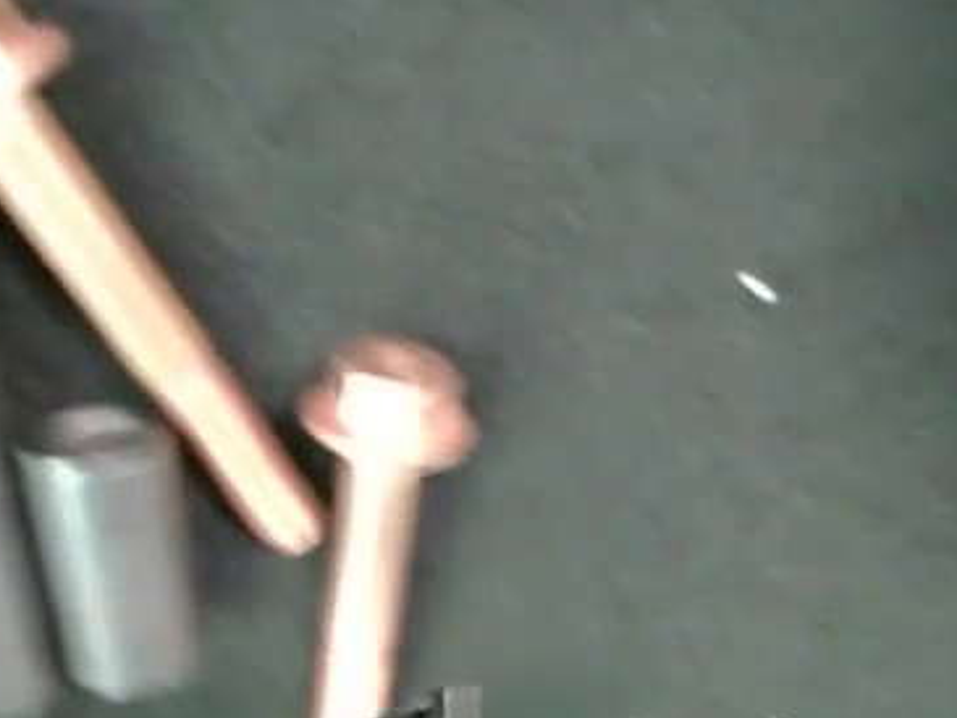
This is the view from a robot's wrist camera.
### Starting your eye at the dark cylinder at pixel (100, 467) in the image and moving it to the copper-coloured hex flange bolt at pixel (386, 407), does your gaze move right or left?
Right.

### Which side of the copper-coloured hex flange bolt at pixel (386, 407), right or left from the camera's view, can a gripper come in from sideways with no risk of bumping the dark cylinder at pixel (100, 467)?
Right.

